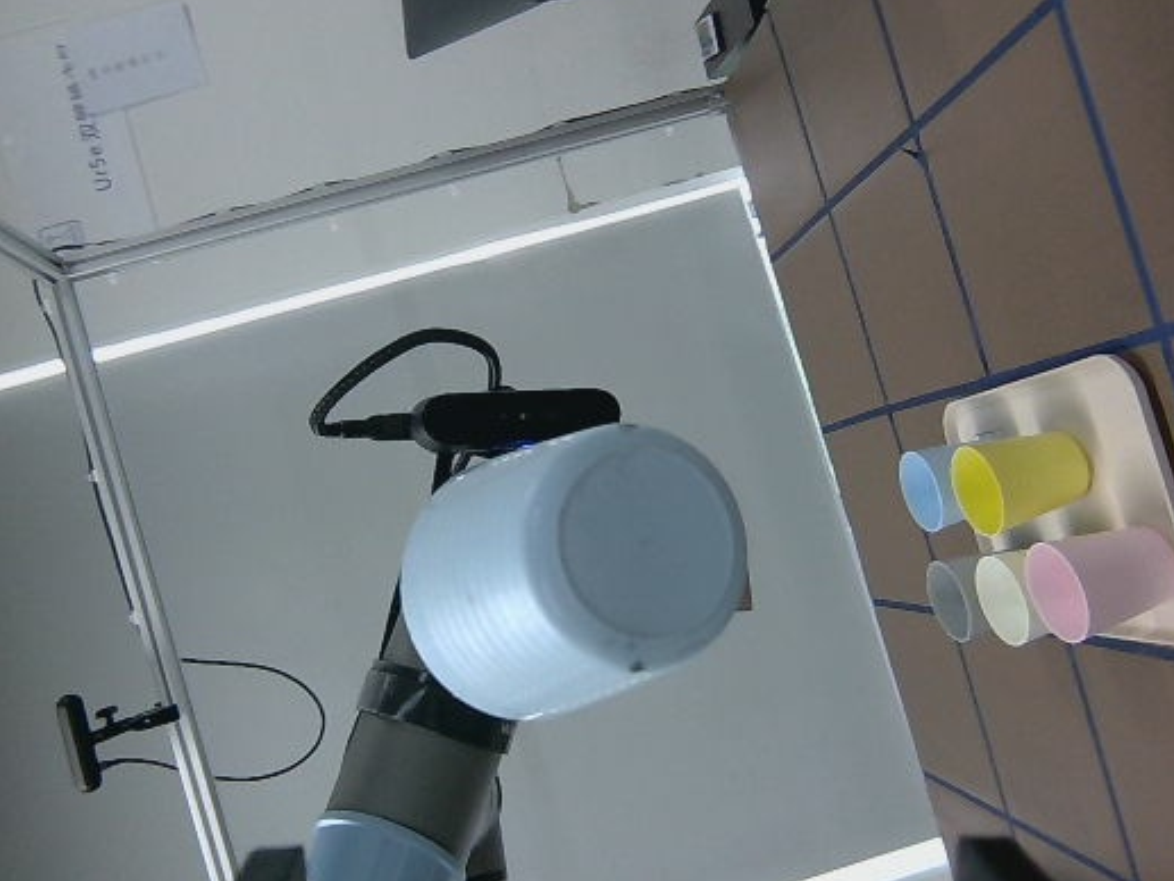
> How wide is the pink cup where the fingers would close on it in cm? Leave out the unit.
6.4
